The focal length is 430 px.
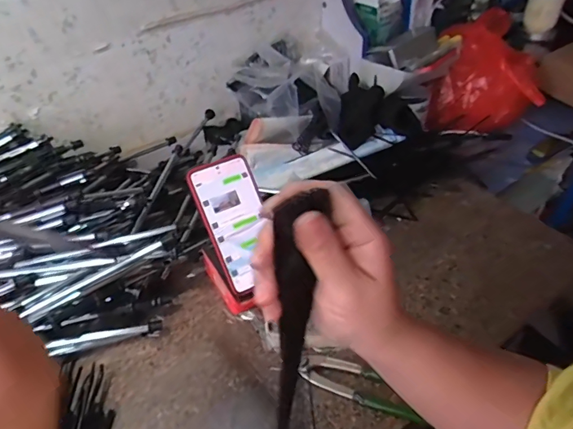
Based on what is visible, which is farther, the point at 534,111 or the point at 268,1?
the point at 534,111

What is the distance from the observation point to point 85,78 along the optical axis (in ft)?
2.372

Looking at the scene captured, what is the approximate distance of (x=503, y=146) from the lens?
101.1 centimetres

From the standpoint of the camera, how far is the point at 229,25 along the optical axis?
2.708 ft

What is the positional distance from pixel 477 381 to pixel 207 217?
0.345 meters

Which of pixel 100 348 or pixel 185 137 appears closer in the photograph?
pixel 100 348

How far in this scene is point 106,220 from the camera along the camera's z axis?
24.69 inches

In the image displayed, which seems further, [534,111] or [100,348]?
[534,111]

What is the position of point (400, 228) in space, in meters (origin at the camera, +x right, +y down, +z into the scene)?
(0.181, 0.022, 0.689)

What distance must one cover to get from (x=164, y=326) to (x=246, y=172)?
0.761 feet

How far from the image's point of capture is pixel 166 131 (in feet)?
2.784

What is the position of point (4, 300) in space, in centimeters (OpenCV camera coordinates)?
(-32.3, 9.8, 50.4)

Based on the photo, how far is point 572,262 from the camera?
25.03 inches

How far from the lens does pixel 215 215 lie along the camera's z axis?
1.742 feet

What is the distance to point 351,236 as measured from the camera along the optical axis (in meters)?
0.239

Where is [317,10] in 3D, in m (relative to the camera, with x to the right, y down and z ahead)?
(0.065, -0.430, 0.916)

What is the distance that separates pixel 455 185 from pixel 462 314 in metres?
0.280

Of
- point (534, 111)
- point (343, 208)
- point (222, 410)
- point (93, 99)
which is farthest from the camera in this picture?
point (534, 111)

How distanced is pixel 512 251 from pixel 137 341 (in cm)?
55.7

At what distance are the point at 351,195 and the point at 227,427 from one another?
357 millimetres

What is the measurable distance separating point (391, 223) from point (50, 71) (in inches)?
23.27

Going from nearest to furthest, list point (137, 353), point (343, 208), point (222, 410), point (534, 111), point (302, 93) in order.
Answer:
point (343, 208) < point (222, 410) < point (137, 353) < point (302, 93) < point (534, 111)

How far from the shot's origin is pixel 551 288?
2.000 feet
